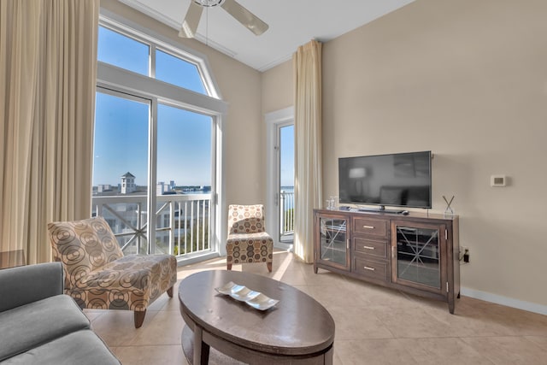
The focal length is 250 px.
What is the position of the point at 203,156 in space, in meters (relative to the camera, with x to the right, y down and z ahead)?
(-1.05, -0.39, 3.78)

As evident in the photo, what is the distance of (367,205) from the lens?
3.12 metres

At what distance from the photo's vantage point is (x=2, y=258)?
188 centimetres

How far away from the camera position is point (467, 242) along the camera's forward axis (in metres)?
2.45

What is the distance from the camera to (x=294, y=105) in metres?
3.83

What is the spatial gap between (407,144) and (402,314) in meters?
1.76

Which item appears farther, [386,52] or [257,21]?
[386,52]

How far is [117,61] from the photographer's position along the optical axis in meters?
2.86

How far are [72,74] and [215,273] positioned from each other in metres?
2.24

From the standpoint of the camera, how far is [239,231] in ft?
11.4

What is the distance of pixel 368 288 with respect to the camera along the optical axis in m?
2.67

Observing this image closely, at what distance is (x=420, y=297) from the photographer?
2.42 metres

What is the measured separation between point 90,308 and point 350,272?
7.90 feet

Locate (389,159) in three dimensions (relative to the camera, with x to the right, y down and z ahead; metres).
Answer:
(1.26, -0.25, 2.73)

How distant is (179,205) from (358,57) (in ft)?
10.3

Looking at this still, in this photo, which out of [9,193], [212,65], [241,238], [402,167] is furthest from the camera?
[212,65]

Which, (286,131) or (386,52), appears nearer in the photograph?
(386,52)

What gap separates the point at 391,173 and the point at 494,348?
161cm

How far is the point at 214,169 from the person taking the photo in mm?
3893

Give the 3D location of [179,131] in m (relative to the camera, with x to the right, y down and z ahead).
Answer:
(-1.33, -0.72, 3.52)

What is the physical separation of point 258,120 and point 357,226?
2651mm

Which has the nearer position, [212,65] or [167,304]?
[167,304]

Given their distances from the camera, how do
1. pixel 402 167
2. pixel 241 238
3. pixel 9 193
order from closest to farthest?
pixel 9 193 → pixel 402 167 → pixel 241 238
